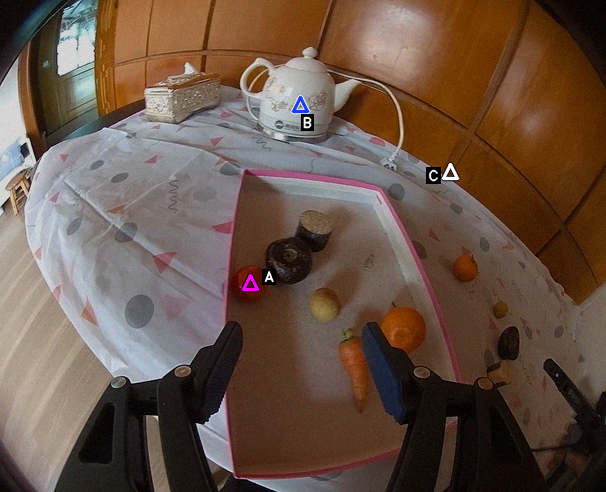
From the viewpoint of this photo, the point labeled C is 43 cm away.
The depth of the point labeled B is 34 cm.
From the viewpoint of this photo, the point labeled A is 17 cm away.
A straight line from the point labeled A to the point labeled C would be 52 cm long.
